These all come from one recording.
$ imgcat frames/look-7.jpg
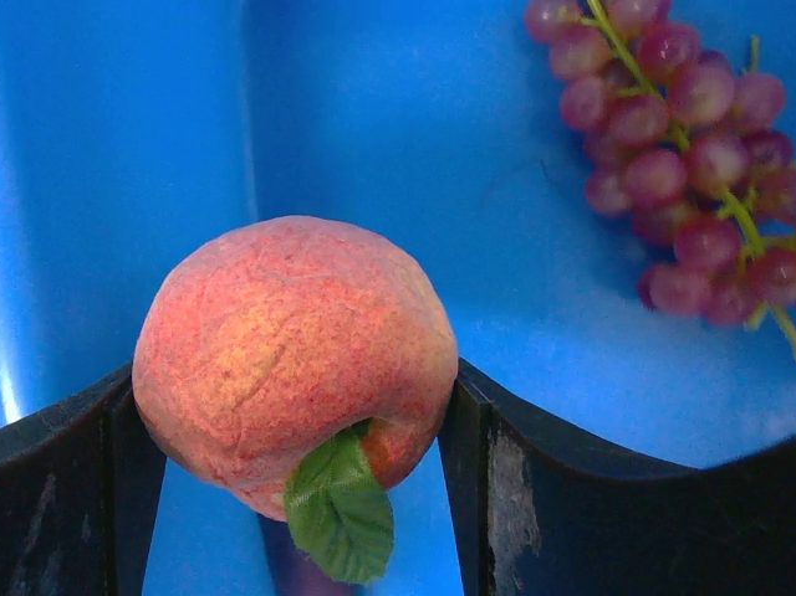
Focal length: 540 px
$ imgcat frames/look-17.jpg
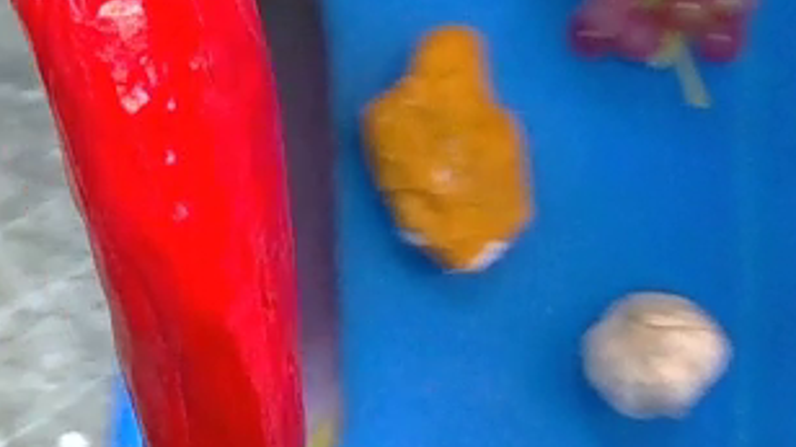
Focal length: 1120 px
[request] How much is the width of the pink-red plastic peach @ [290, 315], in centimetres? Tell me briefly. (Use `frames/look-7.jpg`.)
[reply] The pink-red plastic peach @ [290, 315] is roughly 6.5 cm across.
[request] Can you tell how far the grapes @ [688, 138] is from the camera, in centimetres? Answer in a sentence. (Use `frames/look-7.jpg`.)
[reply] The camera's distance to the grapes @ [688, 138] comes out to 17.3 cm.
